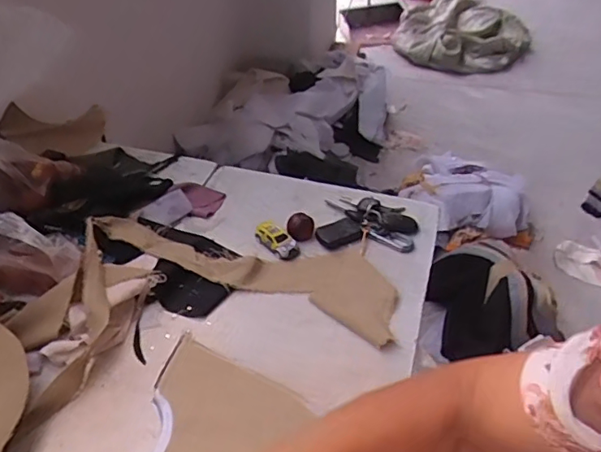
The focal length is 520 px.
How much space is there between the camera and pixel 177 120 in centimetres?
138.1

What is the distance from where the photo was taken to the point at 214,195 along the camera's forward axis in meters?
0.747

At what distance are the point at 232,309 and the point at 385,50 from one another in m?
1.815

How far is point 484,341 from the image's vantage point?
41.65 inches

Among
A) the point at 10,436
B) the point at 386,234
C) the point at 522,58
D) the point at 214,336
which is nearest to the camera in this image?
the point at 10,436

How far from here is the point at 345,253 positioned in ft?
2.145

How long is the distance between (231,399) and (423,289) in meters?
0.273

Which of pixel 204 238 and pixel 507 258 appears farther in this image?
pixel 507 258

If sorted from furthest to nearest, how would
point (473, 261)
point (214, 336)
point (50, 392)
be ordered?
1. point (473, 261)
2. point (214, 336)
3. point (50, 392)

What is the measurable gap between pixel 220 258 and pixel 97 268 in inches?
5.61

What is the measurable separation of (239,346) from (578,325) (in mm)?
903

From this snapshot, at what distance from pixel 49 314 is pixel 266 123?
95.0 centimetres

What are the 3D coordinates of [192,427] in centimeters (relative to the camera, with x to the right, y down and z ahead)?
(-8.5, 15.8, 41.3)

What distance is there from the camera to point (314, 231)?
67.0cm

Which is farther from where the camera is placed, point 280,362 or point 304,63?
point 304,63

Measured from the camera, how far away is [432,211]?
730 millimetres

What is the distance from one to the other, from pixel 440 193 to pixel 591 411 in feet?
3.407

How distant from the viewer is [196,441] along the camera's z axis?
40.2 centimetres

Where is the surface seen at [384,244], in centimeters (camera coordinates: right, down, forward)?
(10.7, 2.3, 66.9)

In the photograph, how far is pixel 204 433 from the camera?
40.8cm

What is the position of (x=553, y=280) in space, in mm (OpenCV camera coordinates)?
(554, 120, 1149)

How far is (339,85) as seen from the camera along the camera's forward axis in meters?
1.599
